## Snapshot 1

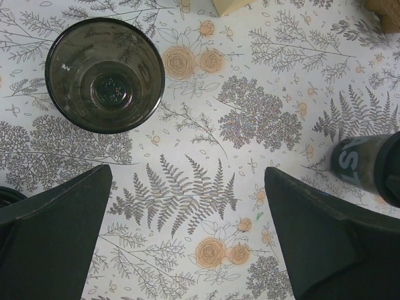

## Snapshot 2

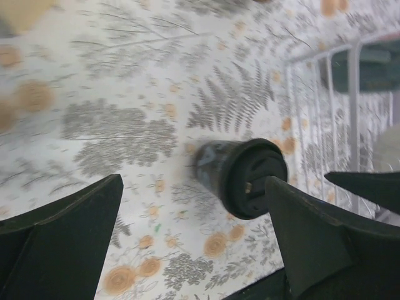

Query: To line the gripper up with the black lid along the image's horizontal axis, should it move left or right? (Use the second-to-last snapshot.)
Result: Right.
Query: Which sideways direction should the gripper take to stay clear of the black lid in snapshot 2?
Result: Left.
